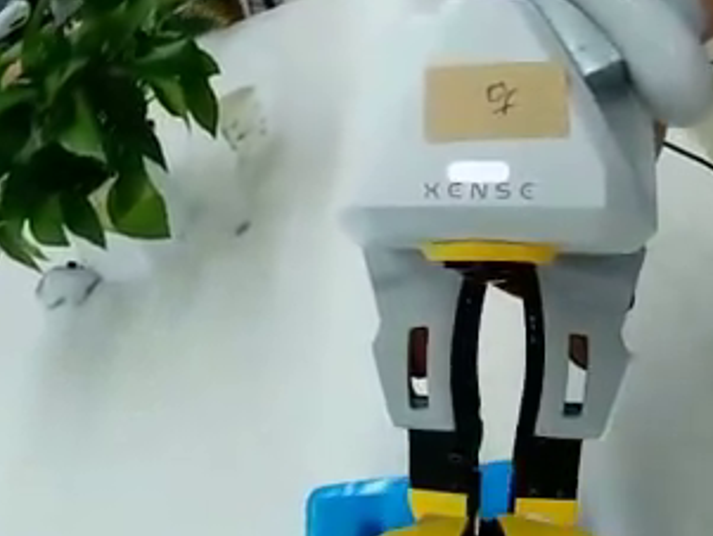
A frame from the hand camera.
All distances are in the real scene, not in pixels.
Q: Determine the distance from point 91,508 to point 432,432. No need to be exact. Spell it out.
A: thirty-six centimetres
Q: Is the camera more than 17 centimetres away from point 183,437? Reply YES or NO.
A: YES
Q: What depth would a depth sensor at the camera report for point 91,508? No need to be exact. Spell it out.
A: thirty-five centimetres
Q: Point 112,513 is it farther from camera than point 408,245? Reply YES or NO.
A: YES
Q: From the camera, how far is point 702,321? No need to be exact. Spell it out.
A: twenty-eight centimetres
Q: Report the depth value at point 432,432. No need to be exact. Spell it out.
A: sixteen centimetres
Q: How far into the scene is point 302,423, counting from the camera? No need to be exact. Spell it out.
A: thirty-four centimetres
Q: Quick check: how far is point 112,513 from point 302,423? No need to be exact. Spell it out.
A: nineteen centimetres
